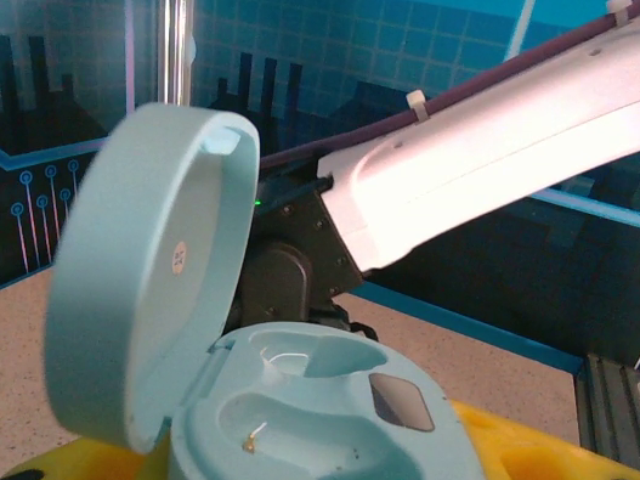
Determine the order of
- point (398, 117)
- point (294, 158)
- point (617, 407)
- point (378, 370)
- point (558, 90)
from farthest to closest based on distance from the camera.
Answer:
point (617, 407)
point (294, 158)
point (398, 117)
point (558, 90)
point (378, 370)

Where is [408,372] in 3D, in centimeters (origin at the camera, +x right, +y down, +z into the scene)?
(1.7, 2.5, 8.9)

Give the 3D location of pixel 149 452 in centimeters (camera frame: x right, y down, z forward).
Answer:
(-2.6, 3.2, 7.0)

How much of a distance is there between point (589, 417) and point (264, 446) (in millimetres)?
607

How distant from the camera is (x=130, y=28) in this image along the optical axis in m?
0.69

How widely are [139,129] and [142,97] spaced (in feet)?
2.50

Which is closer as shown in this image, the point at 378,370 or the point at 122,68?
the point at 378,370

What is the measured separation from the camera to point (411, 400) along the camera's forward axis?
79 millimetres

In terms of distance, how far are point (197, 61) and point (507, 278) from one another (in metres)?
0.59

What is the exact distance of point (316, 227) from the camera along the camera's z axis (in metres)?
0.23

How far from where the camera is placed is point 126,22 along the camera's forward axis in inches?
26.75

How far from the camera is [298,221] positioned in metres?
0.23

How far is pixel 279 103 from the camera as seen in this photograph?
2.415 ft

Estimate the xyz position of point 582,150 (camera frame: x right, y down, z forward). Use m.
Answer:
(0.121, -0.041, 0.218)

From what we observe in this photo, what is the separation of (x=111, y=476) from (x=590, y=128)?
8.95 inches

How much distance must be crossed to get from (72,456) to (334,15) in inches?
26.89

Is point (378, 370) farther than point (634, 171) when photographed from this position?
No

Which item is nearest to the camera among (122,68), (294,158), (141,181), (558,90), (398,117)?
(141,181)

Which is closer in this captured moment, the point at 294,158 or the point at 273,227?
the point at 273,227

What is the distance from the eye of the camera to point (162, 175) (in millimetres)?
61

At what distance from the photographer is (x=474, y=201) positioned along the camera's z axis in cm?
22.9

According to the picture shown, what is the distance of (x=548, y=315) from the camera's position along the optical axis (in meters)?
0.68

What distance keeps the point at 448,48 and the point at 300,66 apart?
214 mm
